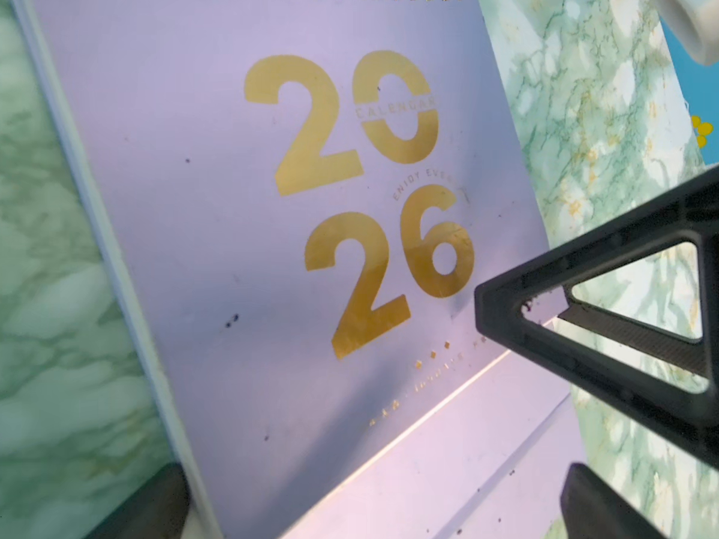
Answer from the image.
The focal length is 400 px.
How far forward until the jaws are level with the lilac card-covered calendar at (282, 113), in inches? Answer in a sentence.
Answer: Counting only the direction the gripper points, the lilac card-covered calendar at (282, 113) is ahead of the jaw tips by 2.1 in.
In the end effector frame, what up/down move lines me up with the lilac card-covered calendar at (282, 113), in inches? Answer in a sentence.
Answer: According to the wrist camera, the lilac card-covered calendar at (282, 113) sits relative to the claw's center line at 2.8 in up.
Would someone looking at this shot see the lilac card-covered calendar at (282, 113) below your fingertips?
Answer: No.
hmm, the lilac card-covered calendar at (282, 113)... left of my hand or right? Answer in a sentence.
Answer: To bring the tool in line with the lilac card-covered calendar at (282, 113), nudge it left.
